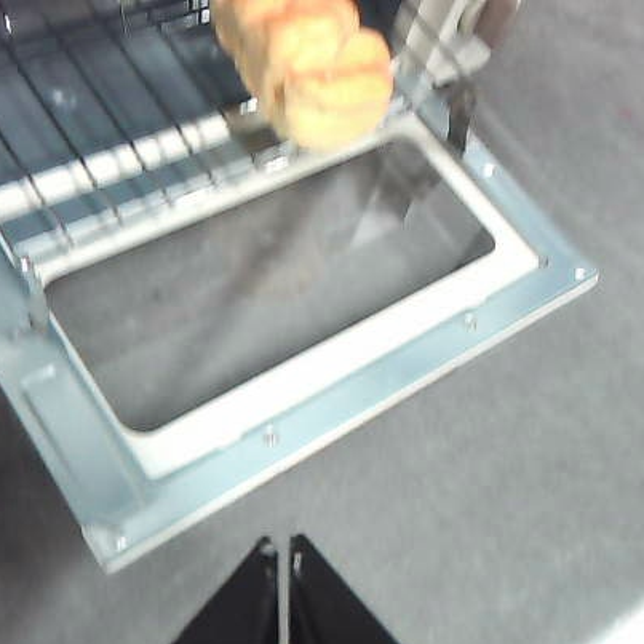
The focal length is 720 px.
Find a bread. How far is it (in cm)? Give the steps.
Location: (317, 71)
Edges: (242, 75), (390, 75)
Size in pixels = 390 - 242 = 148 px
Physical size ≈ 6.7 cm
Depth = focal length × physical size / size in pixels = 720 × 6.7 / 148 = 32.6 cm
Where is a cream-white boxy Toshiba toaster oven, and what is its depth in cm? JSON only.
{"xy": [194, 296], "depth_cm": 38.3}
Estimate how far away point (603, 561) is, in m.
0.36
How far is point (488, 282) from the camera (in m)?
0.38
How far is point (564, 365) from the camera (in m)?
0.41
